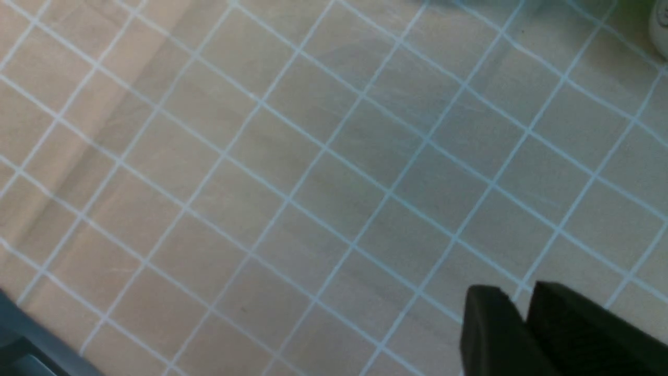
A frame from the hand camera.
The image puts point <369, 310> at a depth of 0.284 metres.
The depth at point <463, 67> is 0.292 metres.
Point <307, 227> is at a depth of 0.286 metres.
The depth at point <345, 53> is 0.292 metres.
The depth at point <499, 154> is 0.289 metres.
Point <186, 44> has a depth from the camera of 0.293 metres.
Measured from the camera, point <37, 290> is 0.283 metres away.
